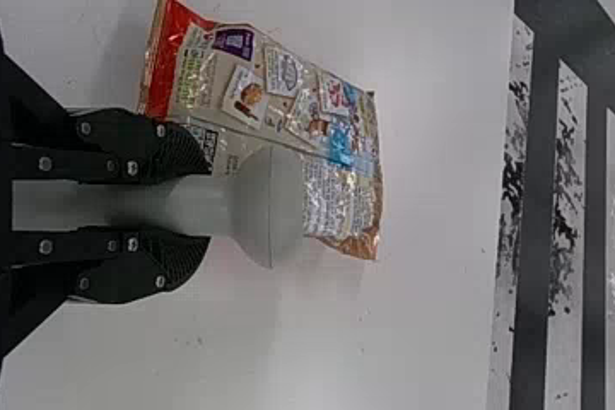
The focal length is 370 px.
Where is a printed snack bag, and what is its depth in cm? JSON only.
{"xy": [226, 84], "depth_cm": 25.7}
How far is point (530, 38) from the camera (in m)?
2.214
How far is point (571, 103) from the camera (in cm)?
243.6
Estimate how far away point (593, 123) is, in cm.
260.4
